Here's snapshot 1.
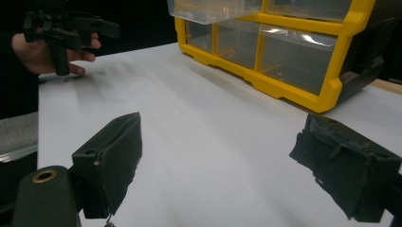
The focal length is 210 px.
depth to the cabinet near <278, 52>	0.312 meters
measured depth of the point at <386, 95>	0.327 meters
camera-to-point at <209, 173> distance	0.212 meters
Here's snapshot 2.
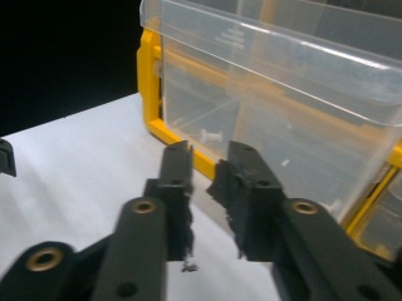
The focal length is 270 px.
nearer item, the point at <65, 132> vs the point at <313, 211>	the point at <313, 211>
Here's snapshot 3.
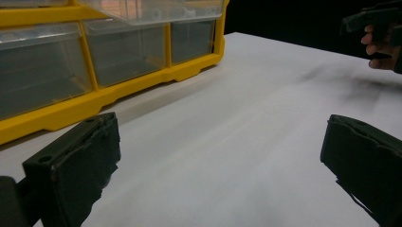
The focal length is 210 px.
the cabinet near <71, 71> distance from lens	0.228 meters
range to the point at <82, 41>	0.221 meters
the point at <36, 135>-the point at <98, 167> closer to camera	the point at <98, 167>
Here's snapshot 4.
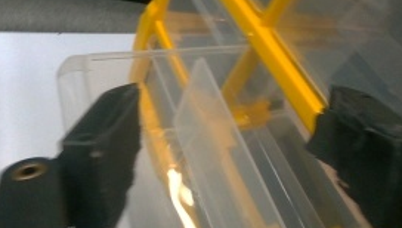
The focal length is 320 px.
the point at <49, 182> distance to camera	0.064 meters
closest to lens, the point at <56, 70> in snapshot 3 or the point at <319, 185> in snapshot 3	the point at <319, 185> in snapshot 3
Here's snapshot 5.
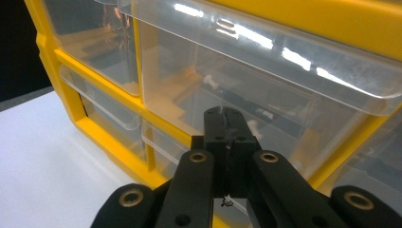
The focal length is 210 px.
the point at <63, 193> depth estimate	0.217 meters
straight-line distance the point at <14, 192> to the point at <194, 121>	0.222 meters
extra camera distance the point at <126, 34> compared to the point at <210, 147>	0.051 meters
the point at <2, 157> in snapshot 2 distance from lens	0.162 meters
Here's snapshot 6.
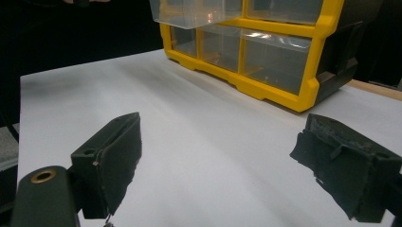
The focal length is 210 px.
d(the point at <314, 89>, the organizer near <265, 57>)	0.089 meters
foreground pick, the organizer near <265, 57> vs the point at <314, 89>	the point at <314, 89>
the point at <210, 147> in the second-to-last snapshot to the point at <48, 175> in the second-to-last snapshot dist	0.236 meters
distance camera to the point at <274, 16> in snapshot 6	0.284 meters
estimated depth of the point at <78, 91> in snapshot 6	0.403 meters
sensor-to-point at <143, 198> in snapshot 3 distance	0.165 meters
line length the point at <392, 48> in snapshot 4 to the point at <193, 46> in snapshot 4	0.167 meters
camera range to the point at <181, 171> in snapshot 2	0.084 meters
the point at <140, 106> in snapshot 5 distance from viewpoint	0.157 meters
